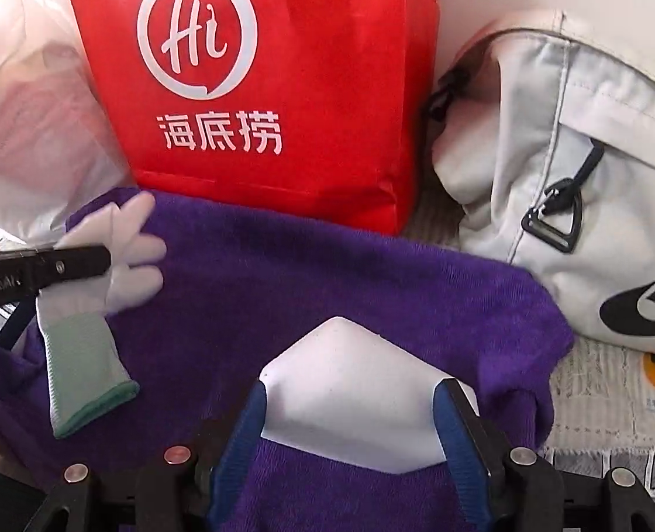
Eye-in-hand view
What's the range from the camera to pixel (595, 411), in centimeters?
15.7 cm.
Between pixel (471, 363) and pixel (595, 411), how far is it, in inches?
3.6 in.
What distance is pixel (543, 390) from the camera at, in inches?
5.4 in.
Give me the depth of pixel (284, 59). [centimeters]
15.8 cm.
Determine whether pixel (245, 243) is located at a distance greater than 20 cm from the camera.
Yes.
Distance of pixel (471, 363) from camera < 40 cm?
Yes.
